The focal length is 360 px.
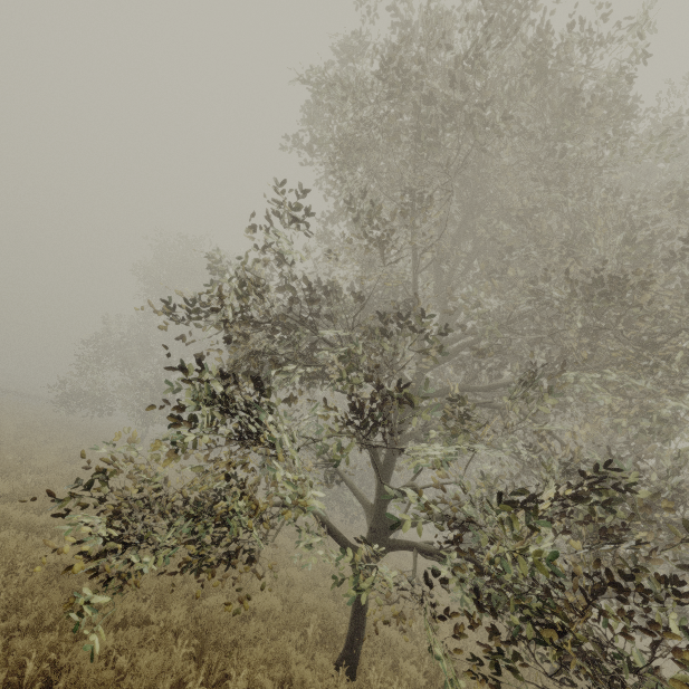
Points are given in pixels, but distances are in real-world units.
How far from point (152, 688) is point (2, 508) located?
596 centimetres

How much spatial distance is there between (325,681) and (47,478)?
1092cm

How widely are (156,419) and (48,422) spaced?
29.5ft

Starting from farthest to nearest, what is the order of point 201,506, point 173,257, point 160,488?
point 173,257, point 201,506, point 160,488

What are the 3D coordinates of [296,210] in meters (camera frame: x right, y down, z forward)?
(-0.61, -1.72, 4.57)

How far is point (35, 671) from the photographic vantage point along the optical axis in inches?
171

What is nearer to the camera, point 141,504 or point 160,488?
point 141,504

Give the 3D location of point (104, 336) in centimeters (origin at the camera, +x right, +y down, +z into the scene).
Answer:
(-1673, -55, 2504)

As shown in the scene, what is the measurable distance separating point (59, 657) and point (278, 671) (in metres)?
3.24

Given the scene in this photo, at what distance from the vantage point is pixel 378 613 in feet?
31.4

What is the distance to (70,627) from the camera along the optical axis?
5340 mm

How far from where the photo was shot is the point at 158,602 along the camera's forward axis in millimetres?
7007

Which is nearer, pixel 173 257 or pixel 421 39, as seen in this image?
pixel 421 39

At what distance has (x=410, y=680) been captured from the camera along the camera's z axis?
22.3 ft

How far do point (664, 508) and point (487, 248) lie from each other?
6576mm

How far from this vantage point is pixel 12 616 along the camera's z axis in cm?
548

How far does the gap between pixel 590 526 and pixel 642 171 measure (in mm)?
10503

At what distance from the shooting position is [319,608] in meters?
8.05

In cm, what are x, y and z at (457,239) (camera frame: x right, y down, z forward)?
(287, -267, 903)

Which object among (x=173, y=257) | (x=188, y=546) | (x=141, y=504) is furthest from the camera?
(x=173, y=257)

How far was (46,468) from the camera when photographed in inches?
525

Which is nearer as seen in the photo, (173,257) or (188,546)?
(188,546)

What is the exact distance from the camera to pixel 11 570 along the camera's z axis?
6.47 meters
